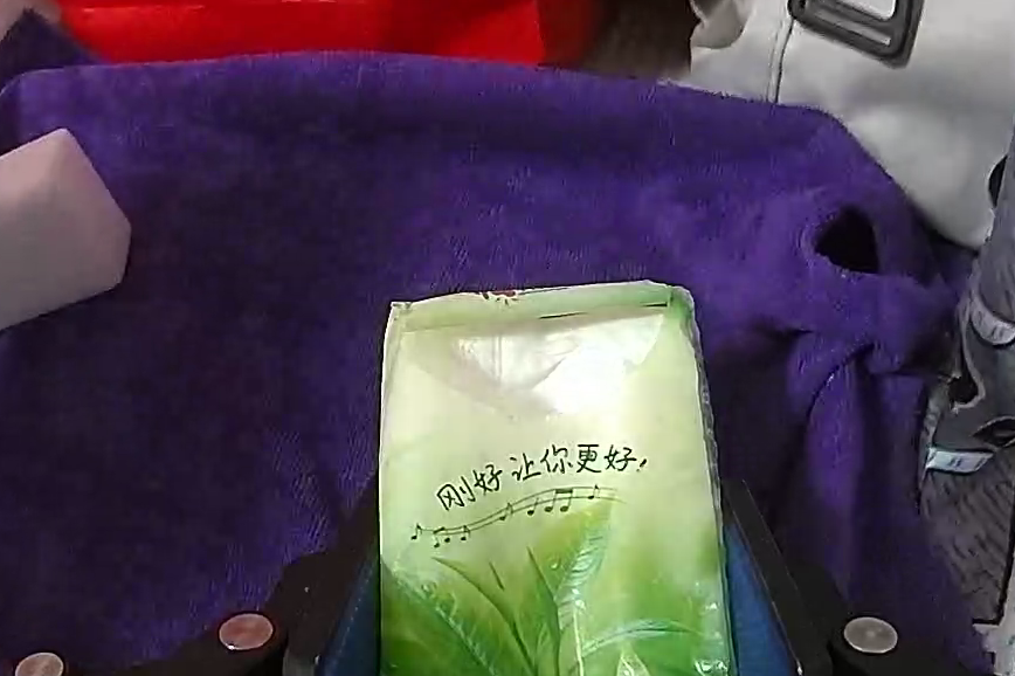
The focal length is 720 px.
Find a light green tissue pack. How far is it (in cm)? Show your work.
Location: (553, 552)
Endpoints: (380, 535), (719, 513)
Size in the image = √((719 - 380)² + (535 - 513)²) = 340 px
Physical size ≈ 5.1 cm
Depth = focal length · physical size / size in the image = 720 · 5.1 / 340 = 10.8 cm
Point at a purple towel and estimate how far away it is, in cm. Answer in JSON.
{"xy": [91, 478], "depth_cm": 17.1}
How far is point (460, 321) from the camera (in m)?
0.123
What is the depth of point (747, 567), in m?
0.093
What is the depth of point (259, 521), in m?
0.161
